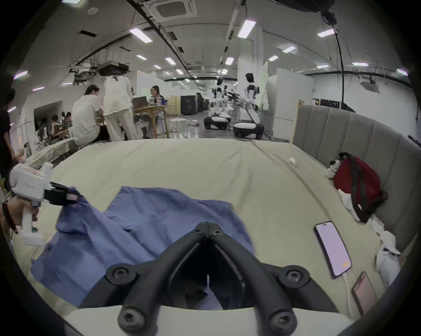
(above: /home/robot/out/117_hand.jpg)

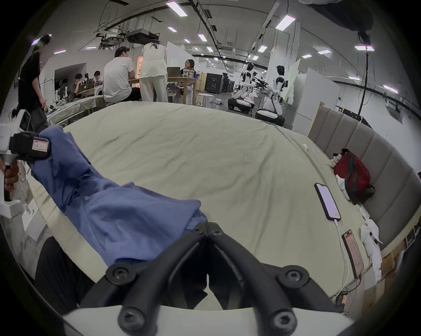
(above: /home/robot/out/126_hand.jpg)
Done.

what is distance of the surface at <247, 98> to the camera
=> 353.4 centimeters.
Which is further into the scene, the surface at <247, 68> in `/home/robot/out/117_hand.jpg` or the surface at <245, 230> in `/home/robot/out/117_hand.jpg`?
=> The surface at <247, 68> in `/home/robot/out/117_hand.jpg`.
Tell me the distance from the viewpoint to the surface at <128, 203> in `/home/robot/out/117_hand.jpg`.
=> 28.9 centimeters.
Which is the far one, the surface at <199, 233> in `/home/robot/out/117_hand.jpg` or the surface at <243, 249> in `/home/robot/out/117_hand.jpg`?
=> The surface at <199, 233> in `/home/robot/out/117_hand.jpg`.
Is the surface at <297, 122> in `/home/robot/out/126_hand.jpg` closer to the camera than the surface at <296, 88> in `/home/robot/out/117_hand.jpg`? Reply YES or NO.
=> NO.
